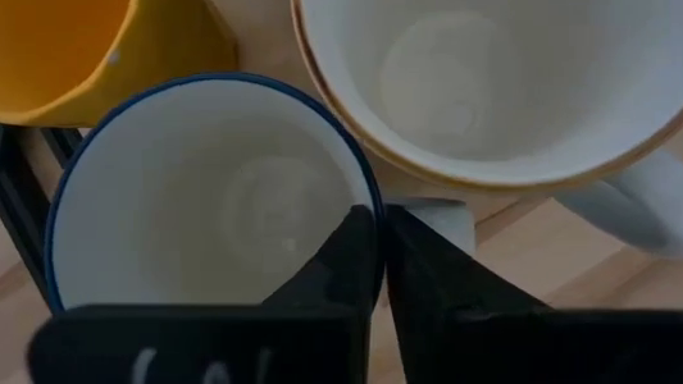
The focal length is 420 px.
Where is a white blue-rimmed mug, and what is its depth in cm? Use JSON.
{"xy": [217, 178], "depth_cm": 14.5}
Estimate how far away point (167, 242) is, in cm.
13.7
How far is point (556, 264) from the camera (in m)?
0.233
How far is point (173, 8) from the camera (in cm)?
15.0
